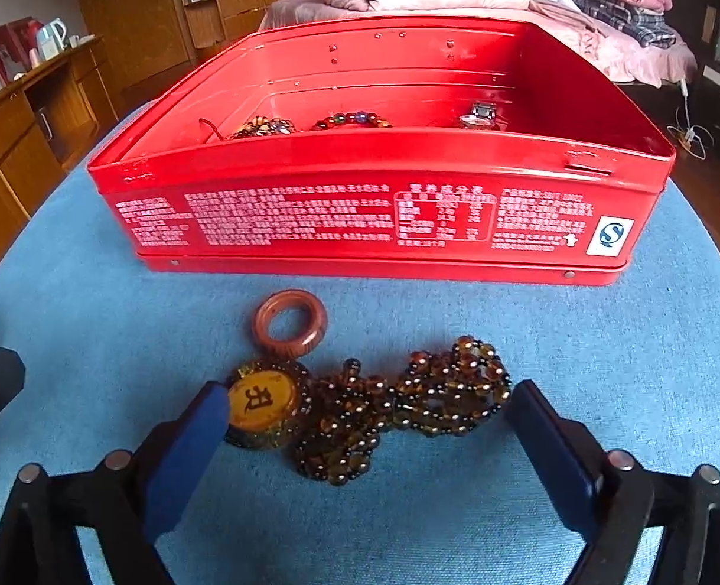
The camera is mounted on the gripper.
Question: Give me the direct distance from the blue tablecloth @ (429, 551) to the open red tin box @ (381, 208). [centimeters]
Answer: 11.2

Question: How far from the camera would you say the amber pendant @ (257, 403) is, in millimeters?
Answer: 114

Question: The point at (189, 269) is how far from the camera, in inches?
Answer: 6.5

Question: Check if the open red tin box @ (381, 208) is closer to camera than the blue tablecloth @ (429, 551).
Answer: no

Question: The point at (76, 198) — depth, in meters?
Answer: 0.252

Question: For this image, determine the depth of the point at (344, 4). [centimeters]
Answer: 89.3

